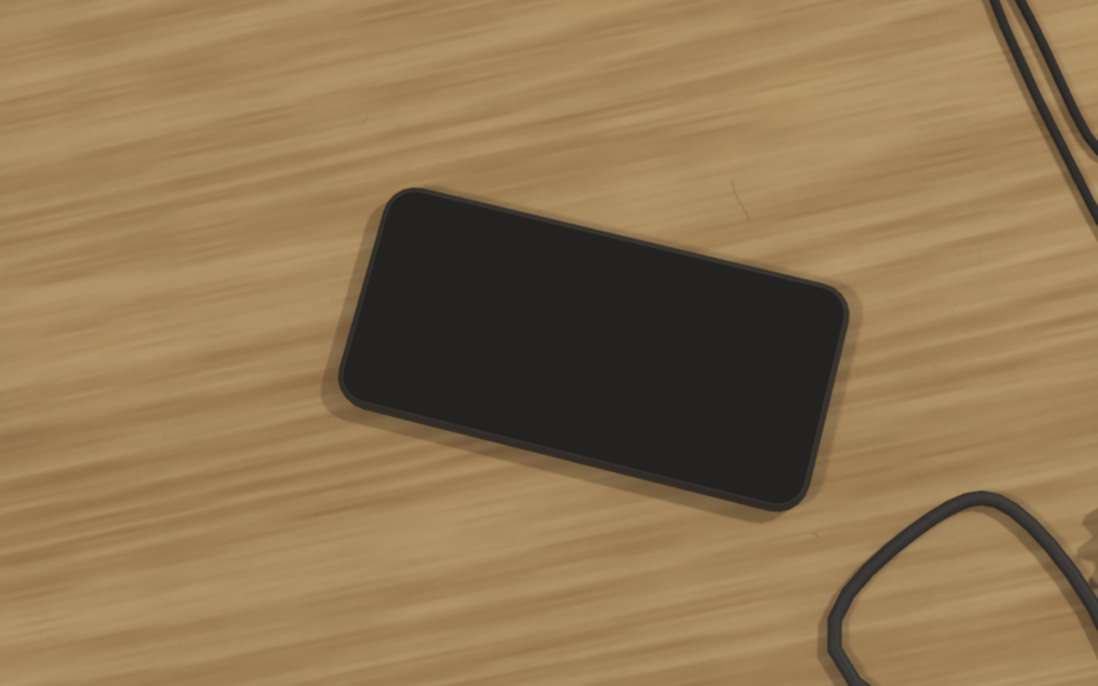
### Could you work out the distance between the phone located at (595, 348) and point (288, 503)?
(A) 11.2cm
(B) 6.6cm
A

### What's the camera's distance to the phone located at (595, 348)?
(A) 42.6cm
(B) 66.5cm
B

### Could you estimate how far point (508, 361) is from the camera?
(A) 30.5cm
(B) 14.0cm
(C) 145.2cm
(D) 66.6cm
D

### What distance is point (450, 430) from the camera at?
(A) 66.8cm
(B) 33.2cm
(C) 134.4cm
A

### Roughly how far is point (508, 361) from point (907, 337) in the actual scene?
(A) 20.0cm
(B) 8.4cm
(C) 5.5cm
(D) 13.0cm
D

